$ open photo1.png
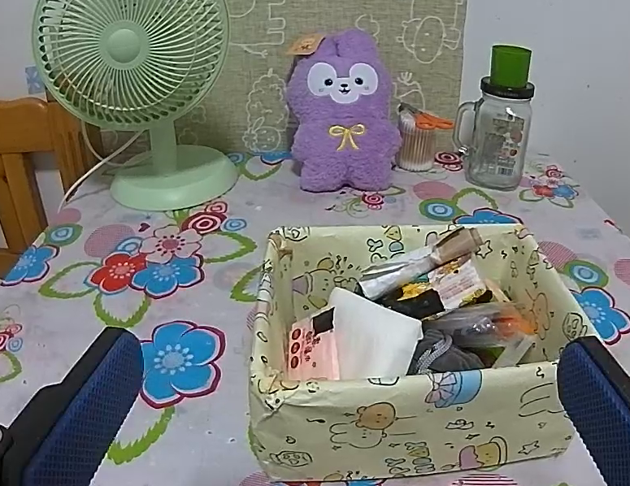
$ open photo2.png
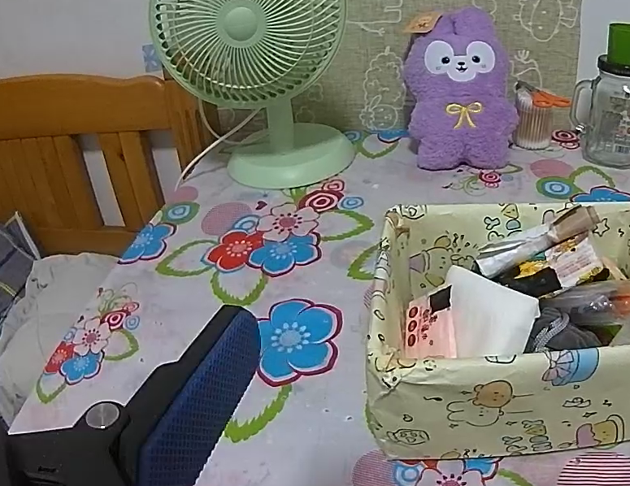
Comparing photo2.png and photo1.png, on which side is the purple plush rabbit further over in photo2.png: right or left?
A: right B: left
A
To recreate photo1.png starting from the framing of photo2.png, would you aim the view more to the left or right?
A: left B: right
B
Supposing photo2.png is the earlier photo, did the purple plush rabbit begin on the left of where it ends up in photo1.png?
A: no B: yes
A
